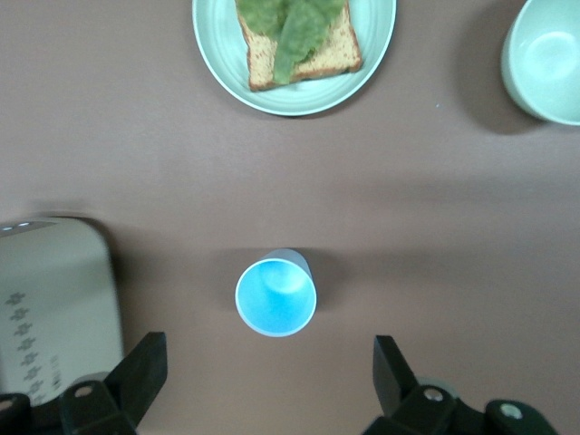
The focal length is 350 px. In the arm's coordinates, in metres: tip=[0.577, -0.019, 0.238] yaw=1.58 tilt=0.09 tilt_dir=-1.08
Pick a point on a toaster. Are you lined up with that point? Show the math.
Toaster: pixel (54, 299)
Where the gripper would land: (297, 259)
Error right in the image: about -0.219 m
Error up in the image: about -0.024 m
Image right, in the arm's axes = (cos(yaw), sin(yaw)) = (cos(1.58), sin(1.58)) = (-0.009, 1.000)
Image up, in the arm's axes = (-sin(yaw), cos(yaw)) = (-1.000, -0.009)
Move = error right * image right + error up * image up = -0.219 * (-0.009, 1.000) + (-0.024) * (-1.000, -0.009) = (0.026, -0.219) m
New position = tip + move = (0.577, -0.019) + (0.026, -0.219) = (0.603, -0.238) m
Length of the move = sqrt(0.026^2 + (-0.219)^2) = 0.221 m
Lined up (within 0.02 m)? 0.221 >= 0.02, so no
